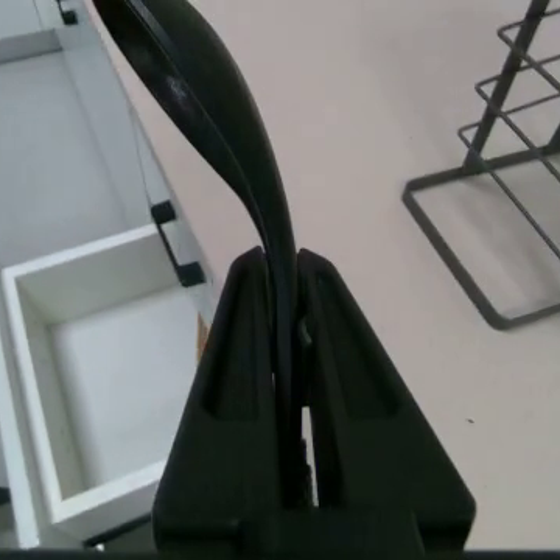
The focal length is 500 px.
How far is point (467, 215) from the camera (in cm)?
30.9
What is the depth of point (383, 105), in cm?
36.7
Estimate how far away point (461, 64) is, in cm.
39.1
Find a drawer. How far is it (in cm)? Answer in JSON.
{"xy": [89, 313], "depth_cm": 75.8}
